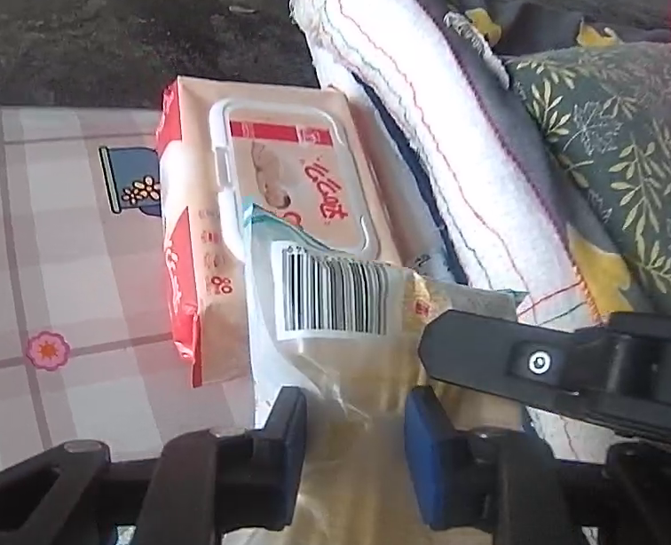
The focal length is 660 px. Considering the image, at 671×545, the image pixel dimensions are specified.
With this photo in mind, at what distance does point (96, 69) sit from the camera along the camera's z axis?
1.090 metres

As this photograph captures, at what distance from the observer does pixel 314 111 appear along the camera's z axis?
376mm

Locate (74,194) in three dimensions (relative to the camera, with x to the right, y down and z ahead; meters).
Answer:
(-0.148, -0.043, 0.356)

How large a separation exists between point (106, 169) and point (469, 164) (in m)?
0.209

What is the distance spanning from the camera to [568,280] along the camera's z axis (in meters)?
0.321

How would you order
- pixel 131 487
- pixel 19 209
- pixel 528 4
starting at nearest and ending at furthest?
pixel 131 487 < pixel 19 209 < pixel 528 4

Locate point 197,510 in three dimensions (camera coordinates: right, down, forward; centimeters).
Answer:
(-1.8, 3.1, 8.0)

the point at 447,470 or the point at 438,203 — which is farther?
the point at 438,203

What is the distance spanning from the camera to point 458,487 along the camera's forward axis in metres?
0.100

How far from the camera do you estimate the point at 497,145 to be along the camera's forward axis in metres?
0.353

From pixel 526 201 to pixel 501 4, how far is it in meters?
0.259

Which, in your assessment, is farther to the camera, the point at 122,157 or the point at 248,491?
the point at 122,157

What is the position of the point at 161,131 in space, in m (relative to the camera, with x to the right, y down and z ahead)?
(-0.098, -0.079, 0.362)

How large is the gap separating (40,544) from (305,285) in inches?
3.83

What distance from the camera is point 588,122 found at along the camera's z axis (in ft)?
1.288

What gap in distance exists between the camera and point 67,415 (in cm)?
28.6

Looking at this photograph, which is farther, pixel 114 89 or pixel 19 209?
pixel 114 89

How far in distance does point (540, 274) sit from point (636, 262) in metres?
0.082

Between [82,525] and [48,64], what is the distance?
116.1 centimetres

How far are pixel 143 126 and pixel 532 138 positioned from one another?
0.236 meters

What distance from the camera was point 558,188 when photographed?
343 millimetres

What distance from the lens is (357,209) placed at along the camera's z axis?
13.52 inches

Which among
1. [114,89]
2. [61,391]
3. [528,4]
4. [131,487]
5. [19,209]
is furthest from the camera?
[114,89]
